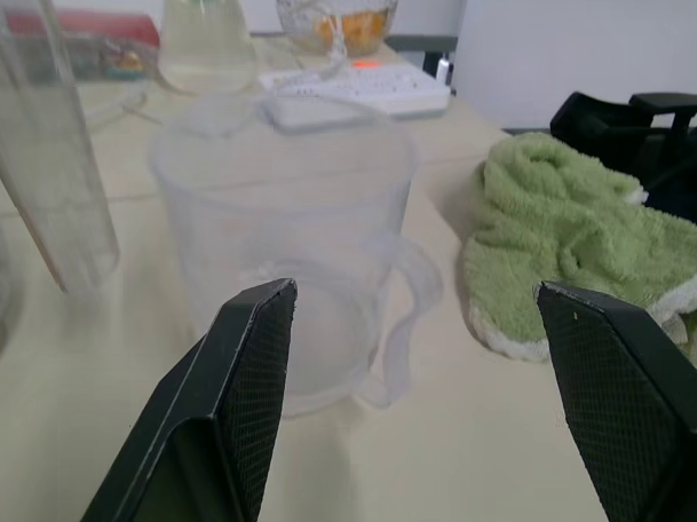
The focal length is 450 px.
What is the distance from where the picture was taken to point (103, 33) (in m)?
0.458

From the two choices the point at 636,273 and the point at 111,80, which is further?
the point at 111,80

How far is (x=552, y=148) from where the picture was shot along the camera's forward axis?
0.285 meters

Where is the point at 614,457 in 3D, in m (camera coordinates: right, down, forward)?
(0.041, 0.031, 0.070)

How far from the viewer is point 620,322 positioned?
0.072 meters

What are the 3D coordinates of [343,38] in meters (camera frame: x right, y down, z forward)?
(-0.006, -0.281, 0.566)

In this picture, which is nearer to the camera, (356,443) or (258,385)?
(258,385)

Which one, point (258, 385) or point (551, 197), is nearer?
point (258, 385)

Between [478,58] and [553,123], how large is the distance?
208 millimetres

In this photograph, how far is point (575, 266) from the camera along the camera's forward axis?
0.857ft

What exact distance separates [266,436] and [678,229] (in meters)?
0.281

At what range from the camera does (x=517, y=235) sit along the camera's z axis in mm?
275

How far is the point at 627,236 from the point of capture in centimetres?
26.1

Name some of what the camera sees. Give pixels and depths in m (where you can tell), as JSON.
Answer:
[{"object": "clear cup", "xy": [286, 238]}, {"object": "green cloth", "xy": [569, 234], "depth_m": 0.268}]

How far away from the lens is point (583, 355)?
79mm

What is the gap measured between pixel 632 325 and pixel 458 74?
0.915 meters

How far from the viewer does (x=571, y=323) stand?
8.4 centimetres

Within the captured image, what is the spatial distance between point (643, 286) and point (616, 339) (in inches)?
8.15
